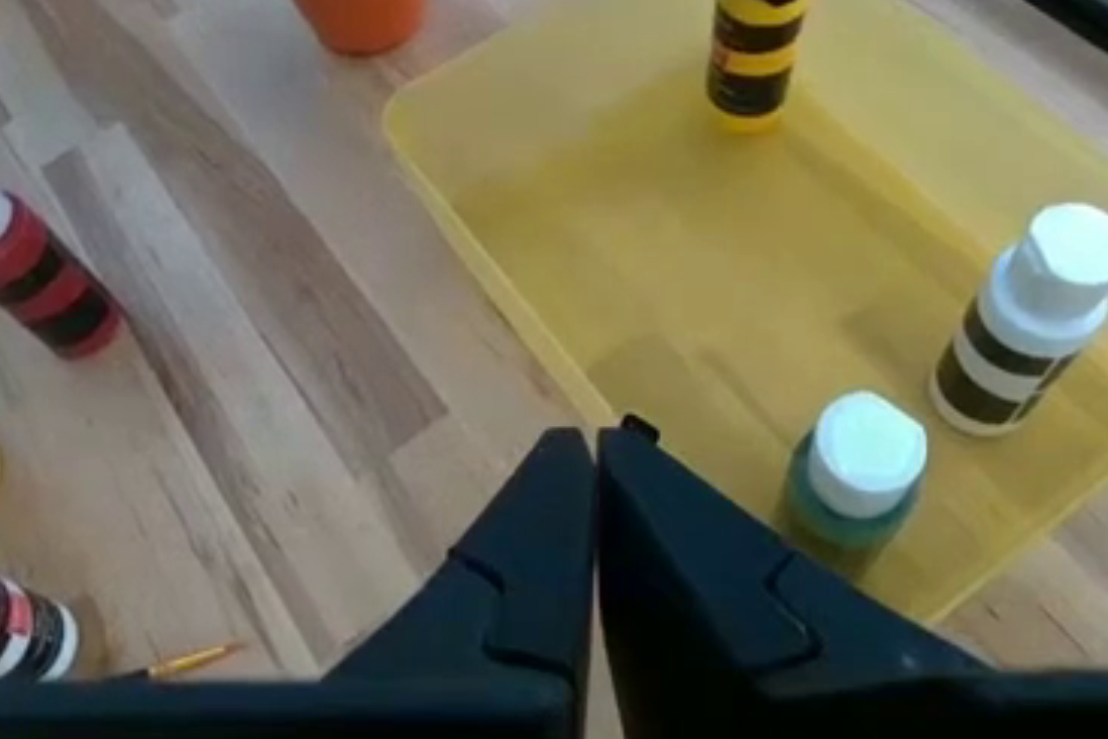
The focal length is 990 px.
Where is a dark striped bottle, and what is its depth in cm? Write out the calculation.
Location: (1039, 310)
Edge pixels: (987, 285), (1077, 357)
Size in the image = √((1077 - 987)² + (357 - 285)²) = 115 px
Actual size ≈ 3.3 cm
Distance = focal length · actual size / size in the image = 990 · 3.3 / 115 = 28.4 cm
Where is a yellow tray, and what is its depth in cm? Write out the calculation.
Location: (728, 277)
Edge pixels: (513, 30), (1104, 484)
Size in the image = √((1104 - 513)² + (484 - 30)²) = 745 px
Actual size ≈ 26.6 cm
Distance = focal length · actual size / size in the image = 990 · 26.6 / 745 = 35.3 cm
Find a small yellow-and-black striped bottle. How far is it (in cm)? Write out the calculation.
Location: (755, 25)
Edge pixels: (716, 1), (802, 18)
Size in the image = √((802 - 716)² + (18 - 1)²) = 88 px
Actual size ≈ 3.2 cm
Distance = focal length · actual size / size in the image = 990 · 3.2 / 88 = 36.0 cm
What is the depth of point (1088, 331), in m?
0.279
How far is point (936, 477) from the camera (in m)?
0.339
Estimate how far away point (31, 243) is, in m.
0.359
